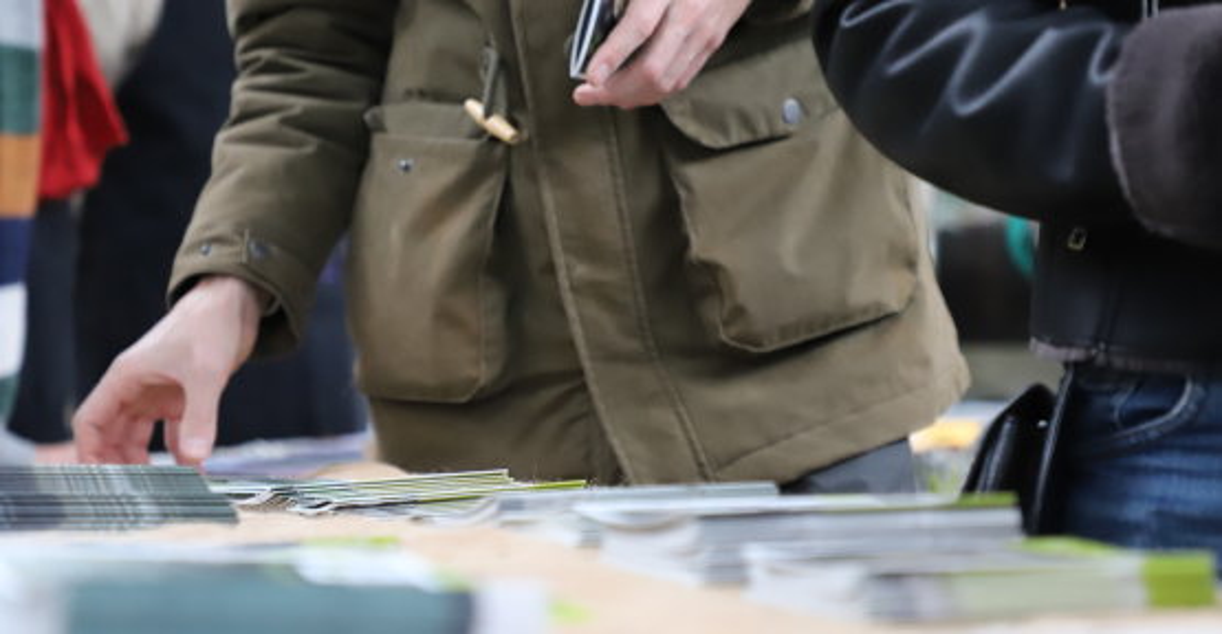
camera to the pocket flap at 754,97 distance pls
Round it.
It's 1.7 m away.

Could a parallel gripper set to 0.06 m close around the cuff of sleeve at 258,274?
nope

